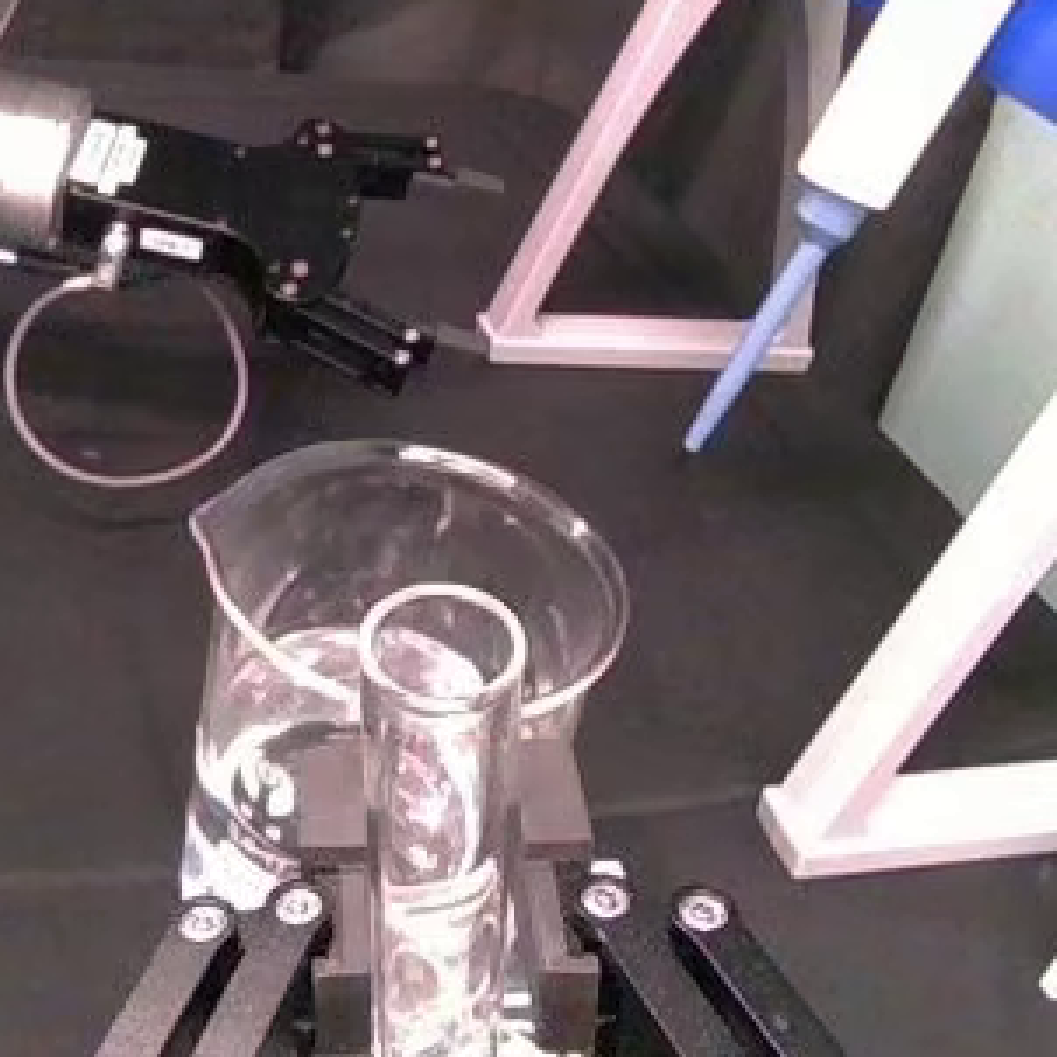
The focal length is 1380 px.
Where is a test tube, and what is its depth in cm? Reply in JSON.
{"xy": [442, 642], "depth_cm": 14.3}
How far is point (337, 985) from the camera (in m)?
0.130
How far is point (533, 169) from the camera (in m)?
0.830
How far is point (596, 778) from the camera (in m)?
0.421
